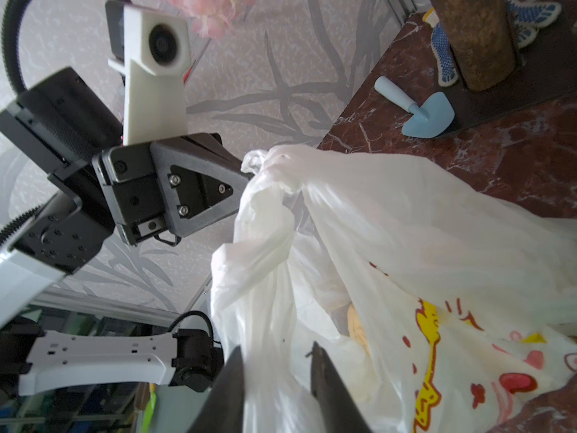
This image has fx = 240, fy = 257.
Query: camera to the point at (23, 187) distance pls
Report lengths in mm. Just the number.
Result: 485
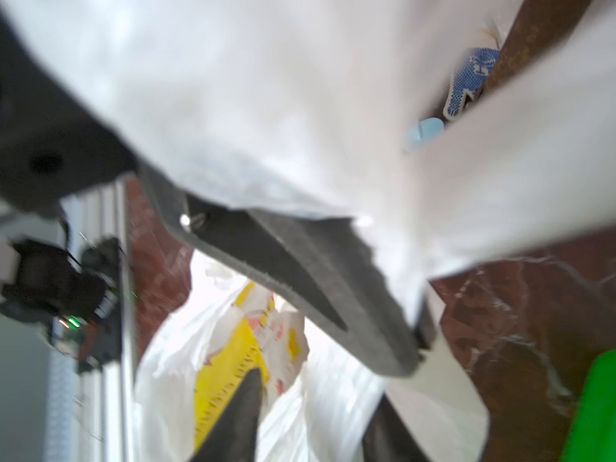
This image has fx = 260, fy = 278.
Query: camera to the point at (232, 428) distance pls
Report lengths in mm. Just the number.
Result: 66
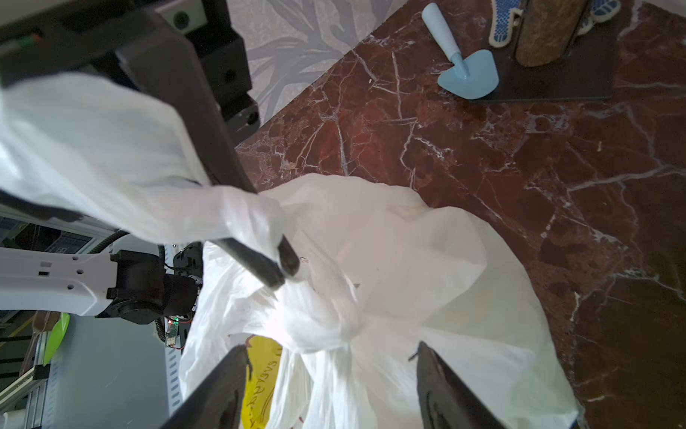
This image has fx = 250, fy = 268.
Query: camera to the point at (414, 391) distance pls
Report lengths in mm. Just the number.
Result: 130
